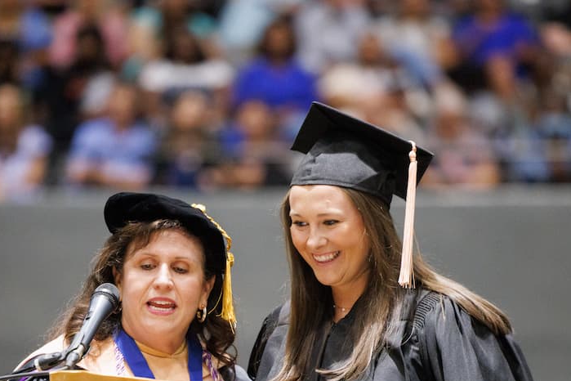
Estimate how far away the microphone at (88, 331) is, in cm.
519.5
